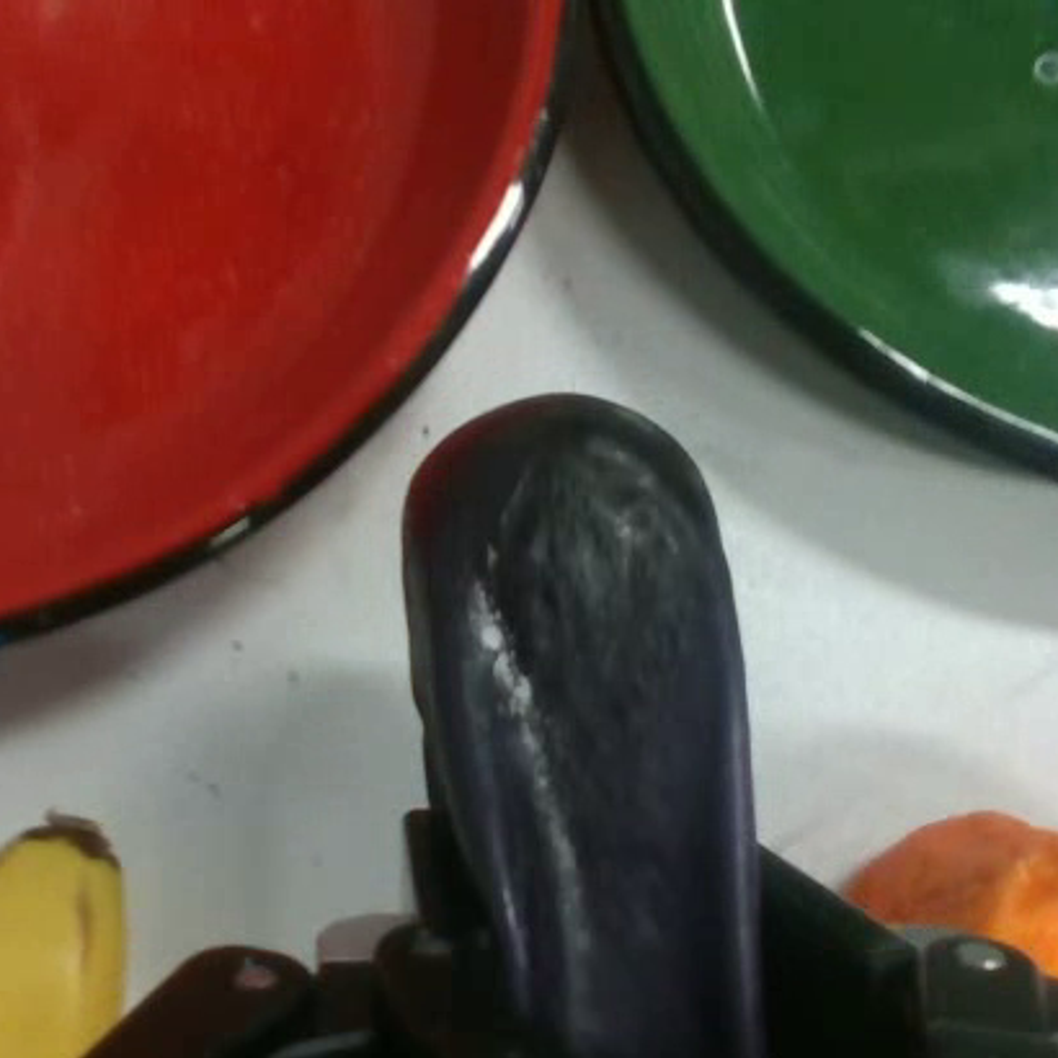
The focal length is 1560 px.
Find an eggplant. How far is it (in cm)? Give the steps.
Pixel: (566, 574)
Opposite edges: (431, 785), (748, 759)
Apparent size = √((748 − 431)² + (785 − 759)²) = 318 px
True size ≈ 3.1 cm
Distance from the camera = focal length × true size / apparent size = 1560 × 3.1 / 318 = 15.2 cm
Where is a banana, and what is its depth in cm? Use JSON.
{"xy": [9, 981], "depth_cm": 23.1}
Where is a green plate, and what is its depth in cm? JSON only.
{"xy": [922, 169], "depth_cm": 27.2}
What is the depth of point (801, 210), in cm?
26.6
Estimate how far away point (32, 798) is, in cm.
26.0
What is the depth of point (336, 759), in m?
0.26
